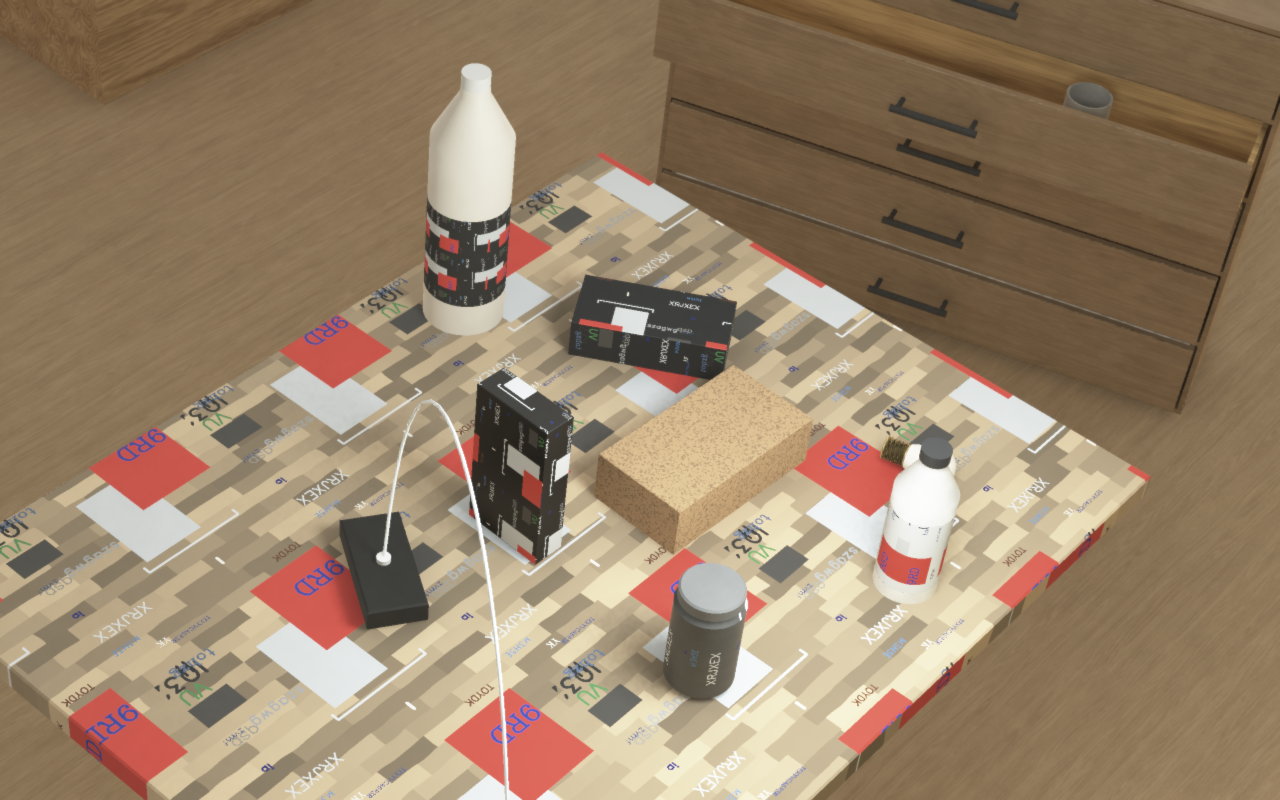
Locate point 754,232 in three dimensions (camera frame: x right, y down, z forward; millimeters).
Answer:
(182, -266, 3726)

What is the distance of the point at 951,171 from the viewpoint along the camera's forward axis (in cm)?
350.4

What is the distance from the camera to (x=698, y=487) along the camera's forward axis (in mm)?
2296

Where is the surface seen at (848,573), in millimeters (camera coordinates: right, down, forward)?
(206, 171, 2313)

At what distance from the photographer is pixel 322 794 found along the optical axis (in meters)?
2.054

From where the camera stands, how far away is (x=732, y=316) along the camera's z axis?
2515 millimetres

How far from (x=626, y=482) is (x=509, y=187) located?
345 millimetres

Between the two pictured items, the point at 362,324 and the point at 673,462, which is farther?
the point at 362,324

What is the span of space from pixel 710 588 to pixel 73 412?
1.563 metres

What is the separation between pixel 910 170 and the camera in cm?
353.3

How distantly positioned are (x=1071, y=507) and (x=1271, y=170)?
190.9 cm

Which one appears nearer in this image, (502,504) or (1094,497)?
(502,504)

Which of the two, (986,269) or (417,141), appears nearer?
(986,269)

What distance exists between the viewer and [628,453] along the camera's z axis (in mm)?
2323

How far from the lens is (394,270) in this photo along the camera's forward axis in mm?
3699

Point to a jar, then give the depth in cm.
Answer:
(705, 630), 210.6 cm

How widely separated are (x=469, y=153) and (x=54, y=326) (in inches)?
53.88

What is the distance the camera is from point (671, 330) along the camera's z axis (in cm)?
248.9
